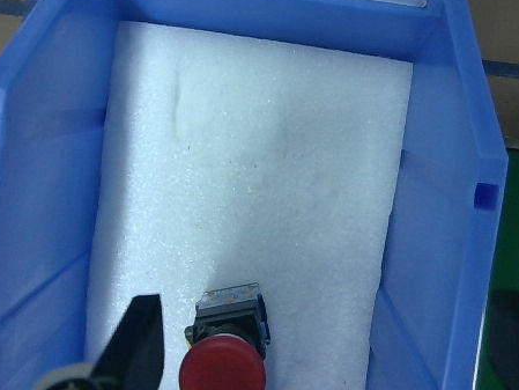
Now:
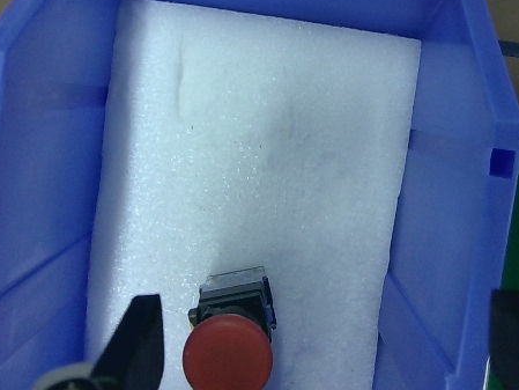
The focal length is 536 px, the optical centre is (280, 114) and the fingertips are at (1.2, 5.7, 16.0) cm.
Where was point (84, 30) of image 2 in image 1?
[83, 58]
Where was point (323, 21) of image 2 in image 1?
[316, 44]
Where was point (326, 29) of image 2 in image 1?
[319, 52]
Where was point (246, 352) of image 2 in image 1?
[239, 372]
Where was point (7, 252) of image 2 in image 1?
[9, 278]
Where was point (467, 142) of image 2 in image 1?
[454, 171]
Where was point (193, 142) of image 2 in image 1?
[190, 162]
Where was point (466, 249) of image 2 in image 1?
[451, 276]
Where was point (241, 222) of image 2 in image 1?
[236, 240]
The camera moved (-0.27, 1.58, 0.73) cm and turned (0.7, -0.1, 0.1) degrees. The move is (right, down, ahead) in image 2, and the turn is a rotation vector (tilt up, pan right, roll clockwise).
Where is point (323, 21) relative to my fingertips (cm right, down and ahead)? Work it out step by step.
Same point in image 1: (316, 44)
Lens distortion: small
Without the rotation = (316, 44) rotated by (-0.7, 0.1, -0.1) degrees = (317, 51)
Shift in y = 51 − 21 = 30 px
Pixels from centre = 51 − 114 = -63 px
Depth = (focal length × move down − pixels from centre × move ahead) ÷ shift = (536 × 1.58 − (-63) × 0.73) ÷ 30 = (846.88 − (-45.99)) ÷ 30 = 892.87 ÷ 30 = 29.8 cm
Right of the camera = (x − centre x) × depth ÷ focal length = (323 − 280) × 29.8 ÷ 536 = 2.4 cm
Down from the camera = (y − centre y) × depth ÷ focal length = (21 − 114) × 29.8 ÷ 536 = -5.2 cm
From the fingertips = (right, down, depth) − fingertips = (2.4, -5.2, 29.8) − (1.2, 5.7, 16.0) = (1.2, -10.9, 13.8) cm
Would closing now pinch that exact spot? no
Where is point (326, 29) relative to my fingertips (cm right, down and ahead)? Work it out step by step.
Same point in image 1: (319, 52)
Lens distortion: small
Without the rotation = (319, 52) rotated by (-0.7, 0.1, -0.1) degrees = (320, 59)
Shift in y = 59 − 29 = 30 px
Pixels from centre = 59 − 114 = -55 px
Depth = (focal length × move down − pixels from centre × move ahead) ÷ shift = (536 × 1.58 − (-55) × 0.73) ÷ 30 = (846.88 − (-40.15)) ÷ 30 = 887.03 ÷ 30 = 29.6 cm
Right of the camera = (x − centre x) × depth ÷ focal length = (326 − 280) × 29.6 ÷ 536 = 2.5 cm
Down from the camera = (y − centre y) × depth ÷ focal length = (29 − 114) × 29.6 ÷ 536 = -4.7 cm
From the fingertips = (right, down, depth) − fingertips = (2.5, -4.7, 29.6) − (1.2, 5.7, 16.0) = (1.3, -10.4, 13.6) cm
Would closing now pinch that exact spot? no
